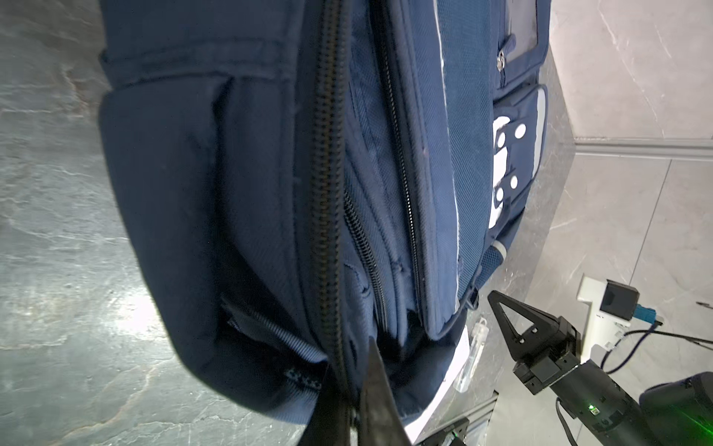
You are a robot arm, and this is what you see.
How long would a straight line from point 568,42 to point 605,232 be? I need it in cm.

approx. 48.5 cm

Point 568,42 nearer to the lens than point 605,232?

yes

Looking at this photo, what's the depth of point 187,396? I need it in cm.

approx. 18.3 cm

